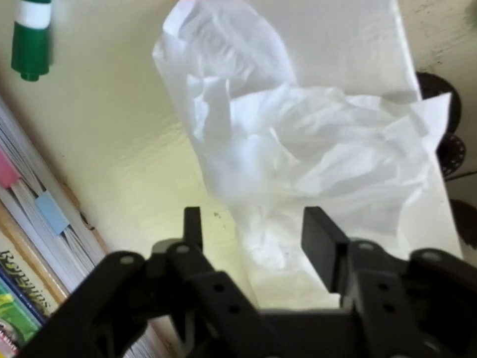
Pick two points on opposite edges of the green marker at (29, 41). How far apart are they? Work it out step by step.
Physical size ≈ 1.9 cm
Opposite edges: (12, 41), (51, 41)
Size in the image = 51 - 12 = 39 px
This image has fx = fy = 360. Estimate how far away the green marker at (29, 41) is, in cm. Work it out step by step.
Distance = focal length · physical size / size in the image = 360 · 1.9 / 39 = 17.5 cm
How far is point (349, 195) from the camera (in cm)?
17.3
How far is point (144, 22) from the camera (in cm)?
17.4
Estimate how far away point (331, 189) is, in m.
0.172
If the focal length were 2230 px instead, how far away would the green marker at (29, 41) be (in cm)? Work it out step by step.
Distance = focal length · physical size / size in the image = 2230 · 1.9 / 39 = 108.6 cm
